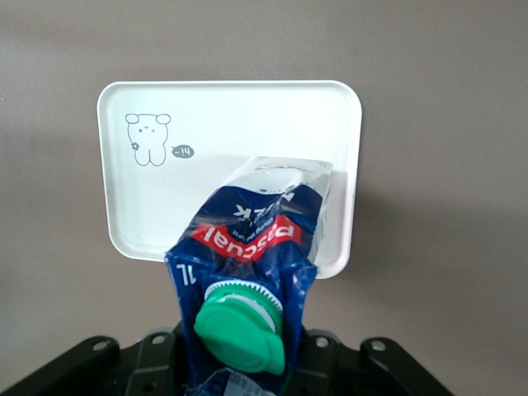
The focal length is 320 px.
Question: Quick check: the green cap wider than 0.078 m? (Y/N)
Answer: N

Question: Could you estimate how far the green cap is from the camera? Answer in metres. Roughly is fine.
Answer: The camera is 0.11 m from the green cap.

